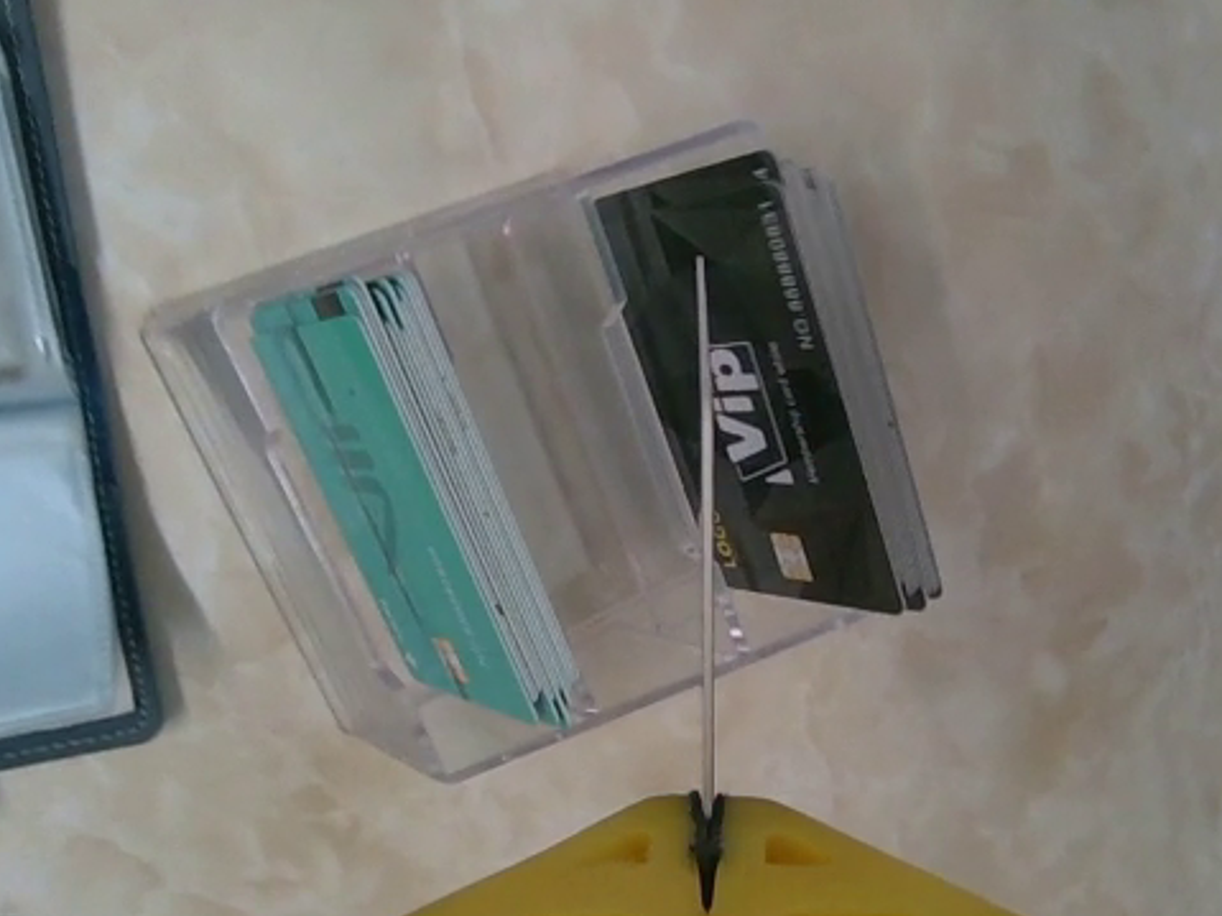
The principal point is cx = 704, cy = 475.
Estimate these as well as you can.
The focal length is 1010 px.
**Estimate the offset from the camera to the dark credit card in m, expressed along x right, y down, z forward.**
(0.019, 0.010, 0.202)

